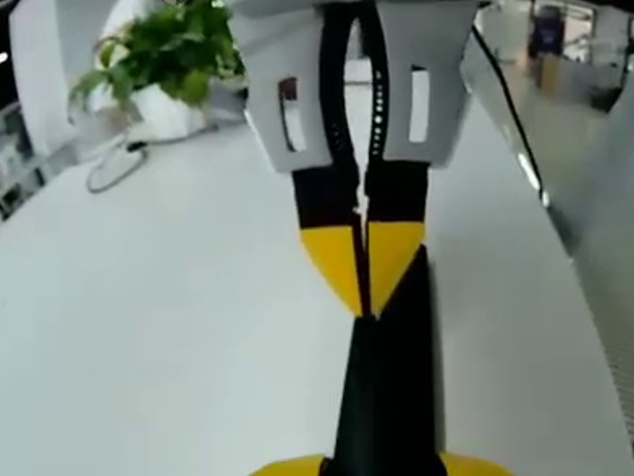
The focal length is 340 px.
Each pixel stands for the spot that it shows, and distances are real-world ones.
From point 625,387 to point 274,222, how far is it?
0.904 feet

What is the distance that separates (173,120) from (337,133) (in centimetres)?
58.0

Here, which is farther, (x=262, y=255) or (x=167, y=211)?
(x=167, y=211)

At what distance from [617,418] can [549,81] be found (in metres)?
3.608

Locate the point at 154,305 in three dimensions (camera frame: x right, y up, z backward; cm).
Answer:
(-11.8, -4.3, -22.3)

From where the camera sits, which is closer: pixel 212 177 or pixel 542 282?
pixel 542 282

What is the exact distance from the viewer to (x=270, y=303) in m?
0.201

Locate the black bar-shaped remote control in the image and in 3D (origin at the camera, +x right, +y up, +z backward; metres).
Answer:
[385, 386], at (0.026, -0.059, -0.126)

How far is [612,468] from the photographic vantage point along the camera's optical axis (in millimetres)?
74

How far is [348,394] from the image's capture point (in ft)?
0.433

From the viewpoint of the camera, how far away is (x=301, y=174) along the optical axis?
0.128 m

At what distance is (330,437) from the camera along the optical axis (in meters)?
0.126

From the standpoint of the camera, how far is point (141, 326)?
0.684ft

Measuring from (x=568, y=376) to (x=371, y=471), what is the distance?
0.102 m

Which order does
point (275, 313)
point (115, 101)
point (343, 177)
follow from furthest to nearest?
point (115, 101) > point (275, 313) > point (343, 177)

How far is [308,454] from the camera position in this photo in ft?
0.401

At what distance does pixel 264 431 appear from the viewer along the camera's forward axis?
0.441 feet

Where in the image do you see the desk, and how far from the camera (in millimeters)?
[128,386], 168 millimeters

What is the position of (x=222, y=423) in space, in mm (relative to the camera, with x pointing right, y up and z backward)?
(-48, -84, -141)
